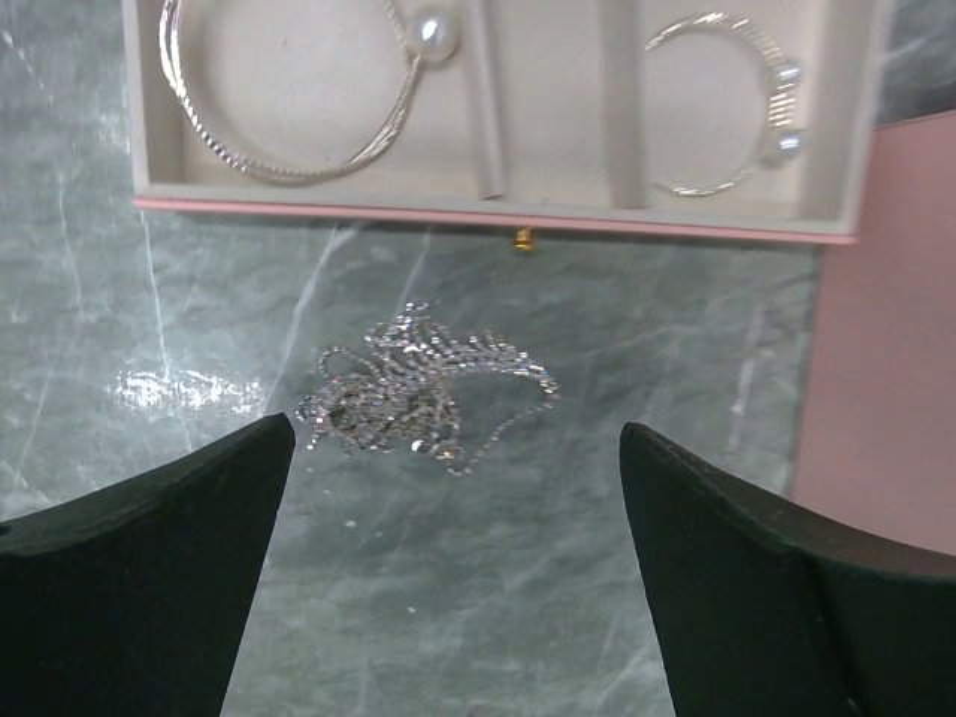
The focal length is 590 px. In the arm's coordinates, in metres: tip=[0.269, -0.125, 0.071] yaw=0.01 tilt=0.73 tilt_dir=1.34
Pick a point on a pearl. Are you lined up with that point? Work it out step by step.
Pearl: pixel (432, 33)
Going straight down, the gripper lands at: (424, 381)
Gap right in the picture ≈ 0.001 m
Gap up in the picture ≈ 0.110 m
Picture right, in the arm's axes = (cos(yaw), sin(yaw)) = (cos(0.01), sin(0.01)) = (1.000, 0.010)
Picture up, in the arm's axes = (-sin(yaw), cos(yaw)) = (-0.010, 1.000)
Move = gap right * picture right + gap up * picture up = 0.001 * (1.000, 0.010) + 0.110 * (-0.010, 1.000) = (0.000, 0.110) m
Target = tip + move = (0.269, -0.125) + (0.000, 0.110) = (0.269, -0.015) m
Length of the move = sqrt(0.000^2 + 0.110^2) = 0.110 m
Lined up (within 0.02 m)? 0.110 >= 0.02, so no
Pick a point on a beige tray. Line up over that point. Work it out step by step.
Beige tray: pixel (492, 218)
Going straight down, the gripper lands at: (424, 381)
Gap right in the picture ≈ 0.017 m
Gap up in the picture ≈ 0.055 m
Picture right, in the arm's axes = (cos(yaw), sin(yaw)) = (cos(0.01), sin(0.01)) = (1.000, 0.010)
Picture up, in the arm's axes = (-sin(yaw), cos(yaw)) = (-0.010, 1.000)
Move = gap right * picture right + gap up * picture up = 0.017 * (1.000, 0.010) + 0.055 * (-0.010, 1.000) = (0.016, 0.055) m
Target = tip + move = (0.269, -0.125) + (0.016, 0.055) = (0.285, -0.070) m
Length of the move = sqrt(0.016^2 + 0.055^2) = 0.057 m
Lined up before moving (within 0.02 m)? 0.057 >= 0.02, so no
